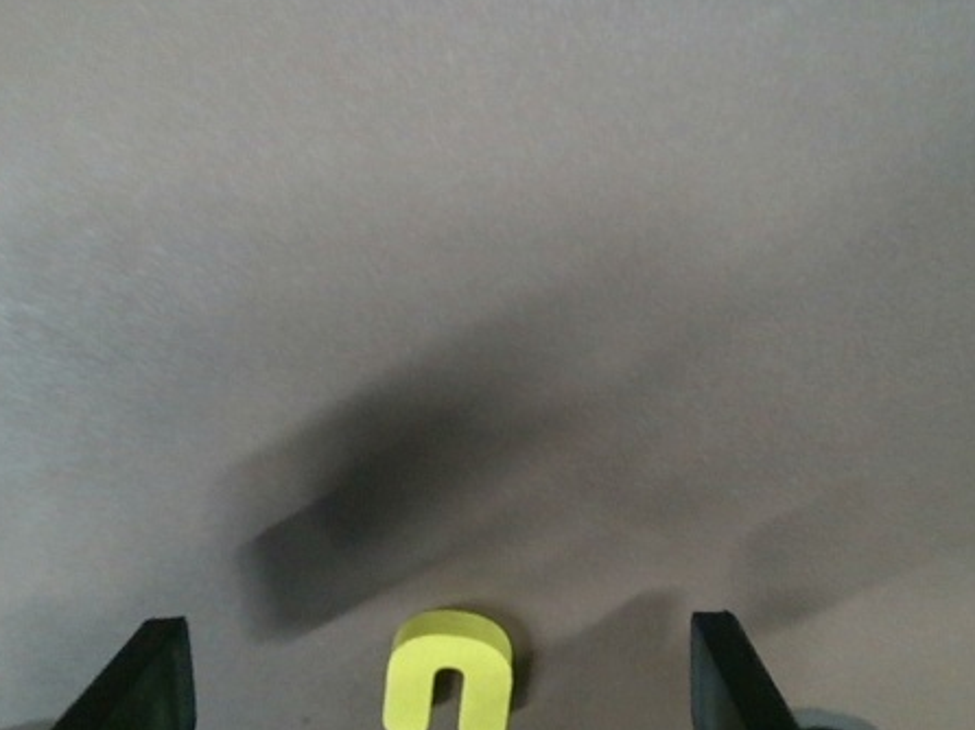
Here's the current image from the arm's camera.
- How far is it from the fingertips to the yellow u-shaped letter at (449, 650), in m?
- Approximately 0.009 metres.
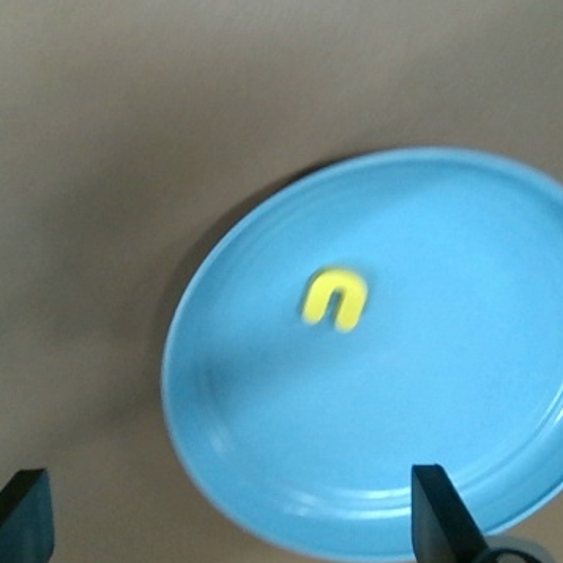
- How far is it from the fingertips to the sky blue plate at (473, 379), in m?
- Approximately 0.154 metres.
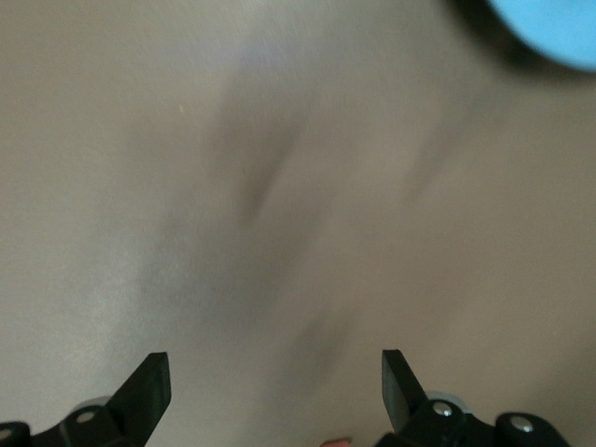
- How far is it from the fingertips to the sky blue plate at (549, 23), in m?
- Approximately 0.216 metres.
